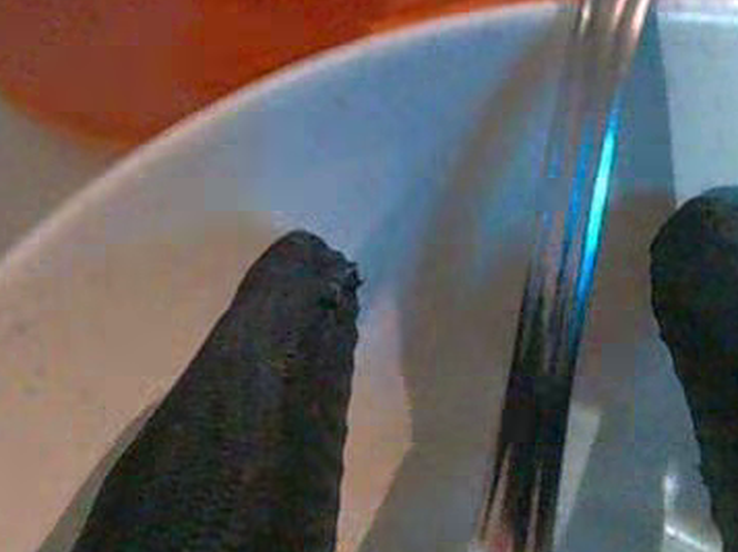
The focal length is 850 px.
Measured from the camera, the farther of the fork @ (x=602, y=129) and the spot at pixel (x=280, y=441) is the fork @ (x=602, y=129).
From the lens, the spot at pixel (x=683, y=546) is about 114 mm away.
The image puts the spot at pixel (x=290, y=154) at a depth of 109 mm.
In this image, the depth of the spot at pixel (x=602, y=44) is roughly 101 mm.
Looking through the camera, the spot at pixel (x=435, y=315) is about 121 mm away.
From the viewpoint of this photo, the spot at pixel (x=269, y=178) is 111 mm away.
The image puts the spot at pixel (x=216, y=151) at a depth of 108 mm.
